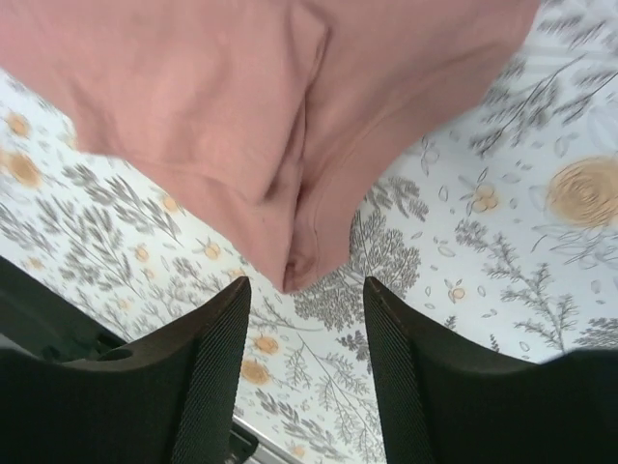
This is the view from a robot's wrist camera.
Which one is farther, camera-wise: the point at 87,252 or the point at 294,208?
point at 87,252

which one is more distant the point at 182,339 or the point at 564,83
point at 564,83

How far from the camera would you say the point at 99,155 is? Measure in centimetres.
26.2

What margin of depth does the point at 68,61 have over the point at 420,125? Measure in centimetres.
3.2

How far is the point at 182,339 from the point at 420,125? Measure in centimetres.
17.4

